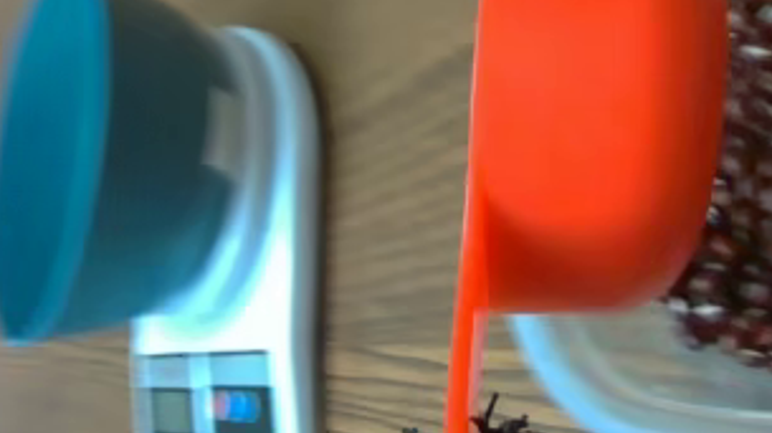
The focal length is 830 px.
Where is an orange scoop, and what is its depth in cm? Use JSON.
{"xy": [598, 77], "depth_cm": 9.1}
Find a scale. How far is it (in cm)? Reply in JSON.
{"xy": [221, 360], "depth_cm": 37.7}
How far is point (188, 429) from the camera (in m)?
0.402
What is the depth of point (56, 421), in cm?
59.3
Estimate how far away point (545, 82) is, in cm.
9.1
